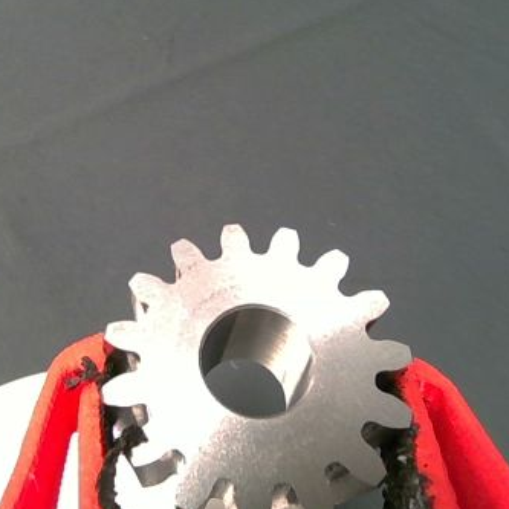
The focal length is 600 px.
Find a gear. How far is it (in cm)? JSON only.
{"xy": [271, 311], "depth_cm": 8.6}
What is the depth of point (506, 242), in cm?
22.6
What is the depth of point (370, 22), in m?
0.277
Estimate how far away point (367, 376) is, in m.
0.081
